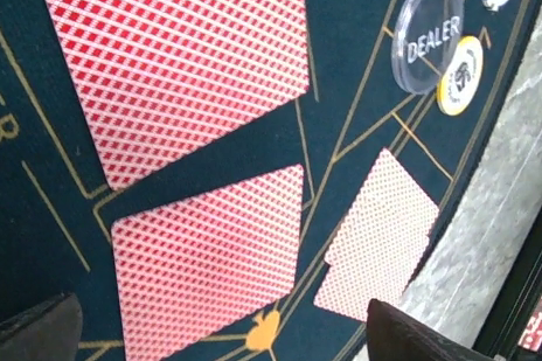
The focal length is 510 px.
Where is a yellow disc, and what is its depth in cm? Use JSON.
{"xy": [460, 77], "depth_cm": 26.5}
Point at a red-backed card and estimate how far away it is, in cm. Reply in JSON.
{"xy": [182, 36], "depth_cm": 14.8}
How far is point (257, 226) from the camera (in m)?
0.203
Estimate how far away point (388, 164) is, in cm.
25.3
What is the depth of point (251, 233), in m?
0.203
